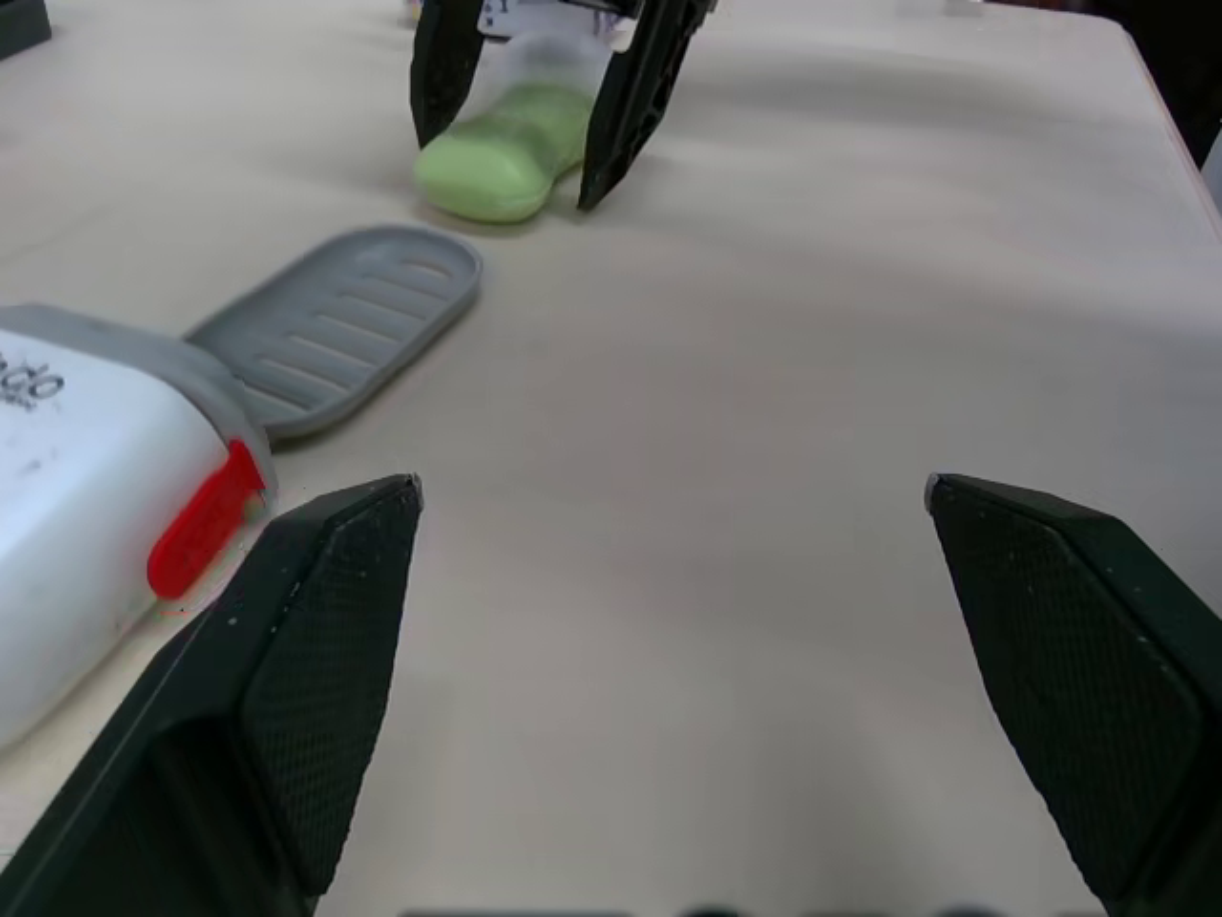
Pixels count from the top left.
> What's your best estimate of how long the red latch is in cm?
3.0 cm
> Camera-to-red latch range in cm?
14.5 cm
